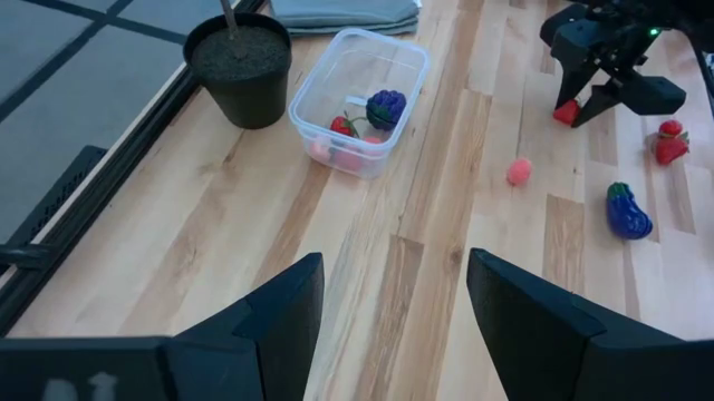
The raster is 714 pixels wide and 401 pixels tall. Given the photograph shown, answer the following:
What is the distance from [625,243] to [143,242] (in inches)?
21.48

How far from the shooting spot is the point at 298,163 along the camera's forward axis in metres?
0.450

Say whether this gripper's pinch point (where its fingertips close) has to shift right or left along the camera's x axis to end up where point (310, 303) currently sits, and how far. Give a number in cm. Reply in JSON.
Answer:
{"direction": "left", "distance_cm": 2.2}

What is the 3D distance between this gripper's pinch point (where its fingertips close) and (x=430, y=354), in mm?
276

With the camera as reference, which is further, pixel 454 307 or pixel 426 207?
pixel 426 207

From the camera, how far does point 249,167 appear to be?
443 millimetres

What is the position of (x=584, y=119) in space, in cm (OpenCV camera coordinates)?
(29.7, -11.2, 47.6)

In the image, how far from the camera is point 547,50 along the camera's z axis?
584 mm

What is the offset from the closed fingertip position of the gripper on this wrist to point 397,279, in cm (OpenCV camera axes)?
(2.9, 6.1, 27.4)

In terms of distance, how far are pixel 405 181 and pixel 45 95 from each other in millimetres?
1921

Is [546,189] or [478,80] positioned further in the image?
[478,80]

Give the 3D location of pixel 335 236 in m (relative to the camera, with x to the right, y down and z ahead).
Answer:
(-0.028, 0.036, 0.404)

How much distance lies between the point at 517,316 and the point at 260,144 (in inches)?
16.88

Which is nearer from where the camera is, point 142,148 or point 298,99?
point 298,99

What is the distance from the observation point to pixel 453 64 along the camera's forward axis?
1.824 ft

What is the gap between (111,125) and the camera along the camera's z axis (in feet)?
5.016

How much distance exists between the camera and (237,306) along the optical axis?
0.070 metres

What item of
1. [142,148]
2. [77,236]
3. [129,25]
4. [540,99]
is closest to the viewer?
[77,236]

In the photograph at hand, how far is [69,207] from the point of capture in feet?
1.264

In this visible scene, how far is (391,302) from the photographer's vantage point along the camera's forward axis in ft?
1.218

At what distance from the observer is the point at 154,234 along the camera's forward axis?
15.49 inches

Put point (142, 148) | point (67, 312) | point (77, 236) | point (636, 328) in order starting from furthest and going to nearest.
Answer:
1. point (142, 148)
2. point (77, 236)
3. point (67, 312)
4. point (636, 328)

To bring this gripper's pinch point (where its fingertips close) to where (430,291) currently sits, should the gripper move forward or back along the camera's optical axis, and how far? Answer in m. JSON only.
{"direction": "forward", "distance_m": 0.269}

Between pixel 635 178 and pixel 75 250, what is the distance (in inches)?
26.41

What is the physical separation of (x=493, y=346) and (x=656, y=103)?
1.407 ft

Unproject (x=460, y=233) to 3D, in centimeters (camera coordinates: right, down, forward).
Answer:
(11.4, 3.4, 41.4)

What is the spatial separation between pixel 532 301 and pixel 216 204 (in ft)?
1.306
